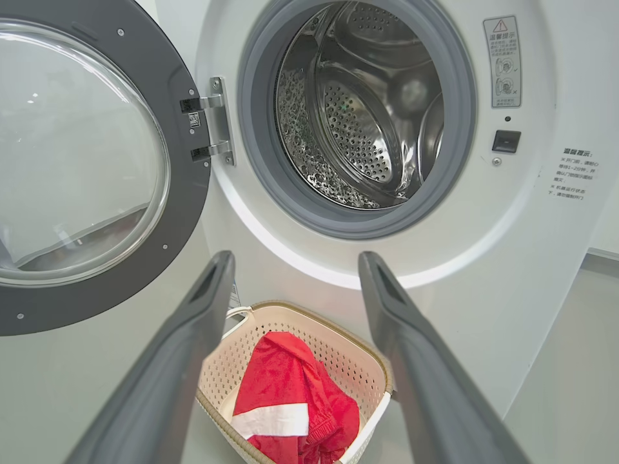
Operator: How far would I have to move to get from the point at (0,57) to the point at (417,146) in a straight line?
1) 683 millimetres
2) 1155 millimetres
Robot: 1) 683 millimetres
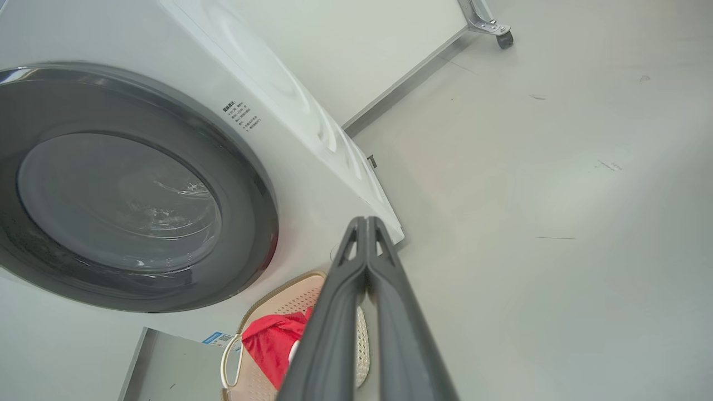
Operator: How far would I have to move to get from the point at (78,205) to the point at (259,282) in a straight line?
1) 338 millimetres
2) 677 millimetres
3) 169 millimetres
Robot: 1) 338 millimetres
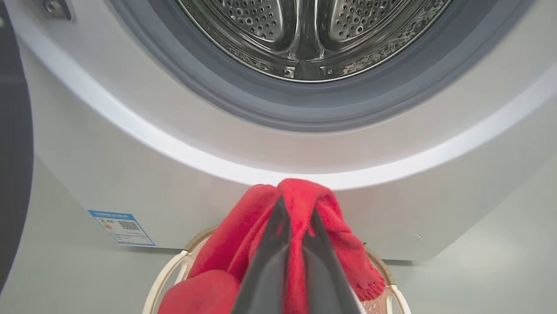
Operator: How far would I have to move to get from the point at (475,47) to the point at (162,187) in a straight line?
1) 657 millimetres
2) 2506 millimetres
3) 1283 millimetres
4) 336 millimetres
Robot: 4) 336 millimetres
